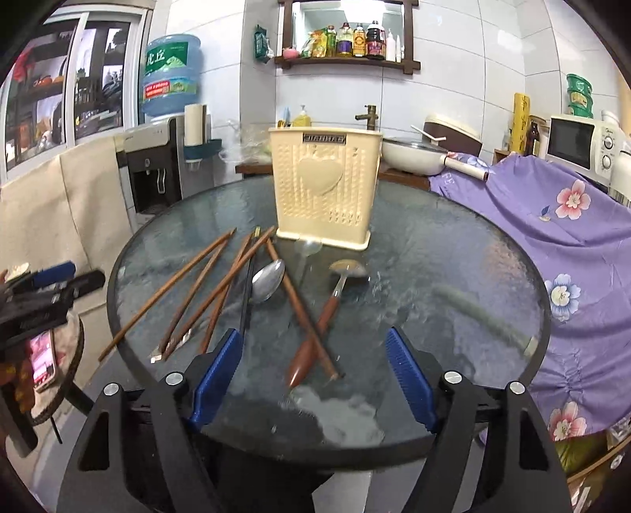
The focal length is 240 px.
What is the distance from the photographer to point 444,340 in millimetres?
192

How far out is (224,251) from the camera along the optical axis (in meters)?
0.32

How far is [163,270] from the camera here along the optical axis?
0.901 feet

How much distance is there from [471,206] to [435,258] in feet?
1.91

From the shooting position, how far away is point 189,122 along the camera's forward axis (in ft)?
2.30

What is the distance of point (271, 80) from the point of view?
3.356 feet

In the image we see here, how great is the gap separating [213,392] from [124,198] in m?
1.20

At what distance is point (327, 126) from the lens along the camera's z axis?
1.17m

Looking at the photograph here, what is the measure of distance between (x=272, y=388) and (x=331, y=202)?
0.23m

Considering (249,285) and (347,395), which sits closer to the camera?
(347,395)

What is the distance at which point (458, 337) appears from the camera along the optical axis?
19.4cm

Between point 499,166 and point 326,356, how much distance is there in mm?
1225

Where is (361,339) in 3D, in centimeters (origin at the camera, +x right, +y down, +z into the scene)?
(4.0, 6.1, 19.8)

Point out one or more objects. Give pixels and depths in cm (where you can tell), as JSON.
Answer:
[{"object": "cream perforated plastic utensil holder", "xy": [325, 190], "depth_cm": 29.0}, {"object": "brown wooden chopsticks", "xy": [191, 293], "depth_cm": 23.2}, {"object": "round textured-glass table", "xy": [434, 253]}]

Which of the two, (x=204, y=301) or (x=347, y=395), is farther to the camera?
(x=204, y=301)

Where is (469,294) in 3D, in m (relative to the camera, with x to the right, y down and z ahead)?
(0.186, 0.033, 0.247)

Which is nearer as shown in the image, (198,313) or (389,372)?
(389,372)

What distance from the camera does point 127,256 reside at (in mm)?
301
